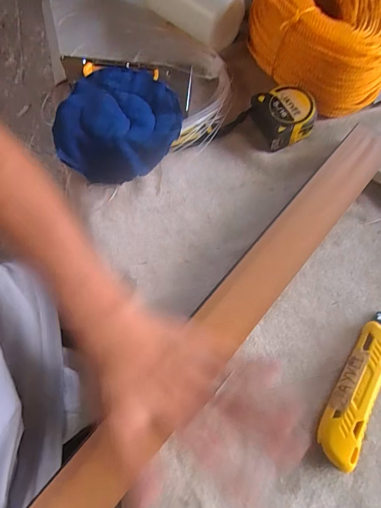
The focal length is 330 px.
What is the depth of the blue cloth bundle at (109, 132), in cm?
40.4
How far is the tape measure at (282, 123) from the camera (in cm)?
39.8
